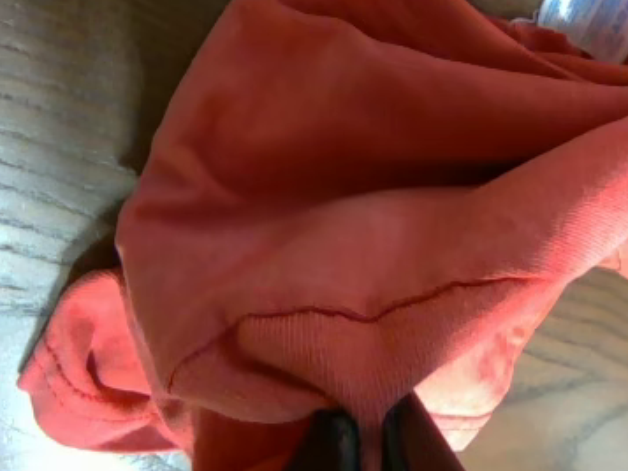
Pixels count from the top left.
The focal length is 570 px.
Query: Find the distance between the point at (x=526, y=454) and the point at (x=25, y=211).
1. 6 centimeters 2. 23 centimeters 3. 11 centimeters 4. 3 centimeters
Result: 2. 23 centimeters
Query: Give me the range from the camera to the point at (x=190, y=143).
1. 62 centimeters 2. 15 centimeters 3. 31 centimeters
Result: 2. 15 centimeters
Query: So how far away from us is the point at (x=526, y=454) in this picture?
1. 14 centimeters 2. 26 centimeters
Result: 2. 26 centimeters
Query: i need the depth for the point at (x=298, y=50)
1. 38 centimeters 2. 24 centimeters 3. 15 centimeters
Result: 3. 15 centimeters
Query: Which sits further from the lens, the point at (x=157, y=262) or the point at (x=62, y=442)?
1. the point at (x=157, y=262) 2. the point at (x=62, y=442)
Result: 2. the point at (x=62, y=442)
